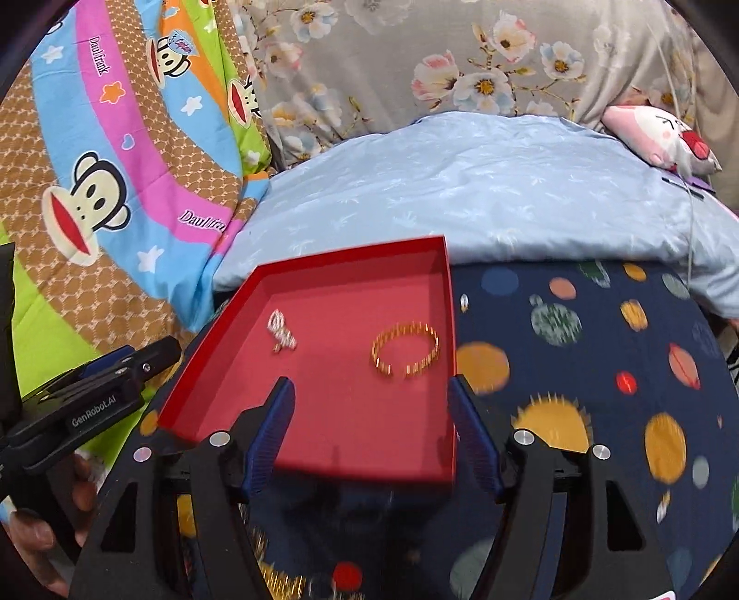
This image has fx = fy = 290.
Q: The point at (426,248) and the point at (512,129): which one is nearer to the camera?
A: the point at (426,248)
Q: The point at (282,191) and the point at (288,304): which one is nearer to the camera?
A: the point at (288,304)
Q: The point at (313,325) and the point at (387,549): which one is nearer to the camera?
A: the point at (387,549)
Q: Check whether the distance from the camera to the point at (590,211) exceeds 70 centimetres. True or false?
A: false
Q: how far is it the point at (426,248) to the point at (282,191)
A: around 53.0 centimetres
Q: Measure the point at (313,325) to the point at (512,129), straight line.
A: around 86.1 centimetres
